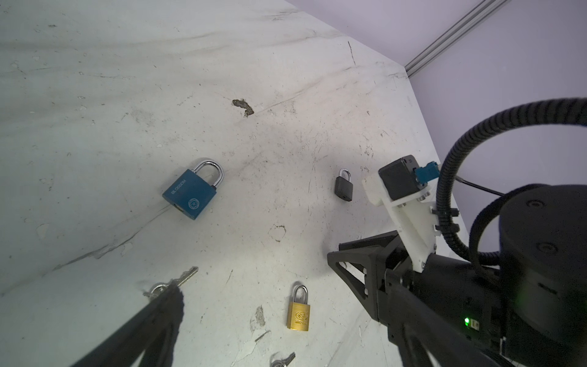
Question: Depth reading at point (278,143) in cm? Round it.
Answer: 30 cm

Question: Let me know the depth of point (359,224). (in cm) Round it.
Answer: 34 cm

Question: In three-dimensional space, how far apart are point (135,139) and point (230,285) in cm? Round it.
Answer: 17 cm

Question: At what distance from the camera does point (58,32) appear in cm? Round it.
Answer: 20 cm

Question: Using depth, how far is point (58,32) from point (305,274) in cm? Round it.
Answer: 36 cm

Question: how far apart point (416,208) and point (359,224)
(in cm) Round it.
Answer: 16 cm

